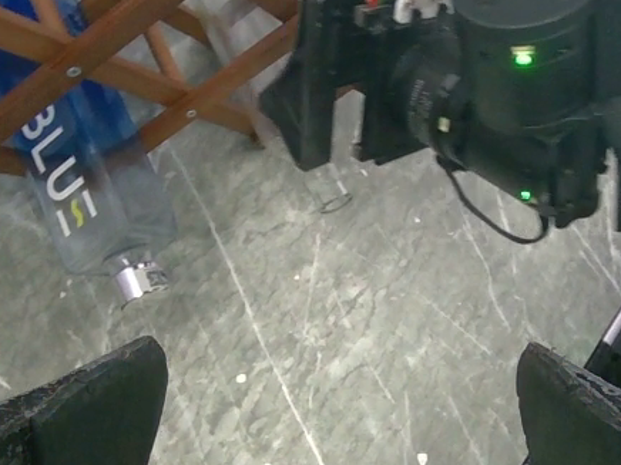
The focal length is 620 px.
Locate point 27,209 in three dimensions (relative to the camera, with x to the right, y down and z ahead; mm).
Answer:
(-214, -16, 490)

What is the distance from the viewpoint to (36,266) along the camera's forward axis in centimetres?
47.3

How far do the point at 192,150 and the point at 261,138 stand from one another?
61 millimetres

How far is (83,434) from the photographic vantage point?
105 millimetres

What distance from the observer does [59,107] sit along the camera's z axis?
0.416 m

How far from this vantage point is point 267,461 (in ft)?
1.484

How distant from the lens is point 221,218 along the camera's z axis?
52.7 centimetres

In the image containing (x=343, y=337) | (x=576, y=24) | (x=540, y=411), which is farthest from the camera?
(x=343, y=337)

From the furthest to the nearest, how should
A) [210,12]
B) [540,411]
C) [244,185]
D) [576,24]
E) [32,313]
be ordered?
[210,12] → [244,185] → [32,313] → [576,24] → [540,411]

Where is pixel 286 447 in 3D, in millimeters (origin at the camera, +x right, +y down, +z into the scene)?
(-17, 164, 460)

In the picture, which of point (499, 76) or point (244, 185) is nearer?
point (499, 76)

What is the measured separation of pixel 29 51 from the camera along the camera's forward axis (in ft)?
1.172

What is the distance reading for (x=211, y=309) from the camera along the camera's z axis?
49.2cm

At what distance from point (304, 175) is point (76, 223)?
0.221 metres

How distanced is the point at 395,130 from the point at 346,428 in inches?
9.84

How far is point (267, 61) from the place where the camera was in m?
0.446

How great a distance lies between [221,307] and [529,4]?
345mm

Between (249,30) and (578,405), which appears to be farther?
(249,30)

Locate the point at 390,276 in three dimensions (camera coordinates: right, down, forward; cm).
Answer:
(7.3, 4.0, 54.5)

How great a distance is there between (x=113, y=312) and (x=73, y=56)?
0.193 metres

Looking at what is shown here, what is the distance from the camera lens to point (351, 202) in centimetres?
56.6

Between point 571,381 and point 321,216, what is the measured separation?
44.9 centimetres

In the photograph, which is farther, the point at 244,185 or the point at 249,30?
the point at 249,30
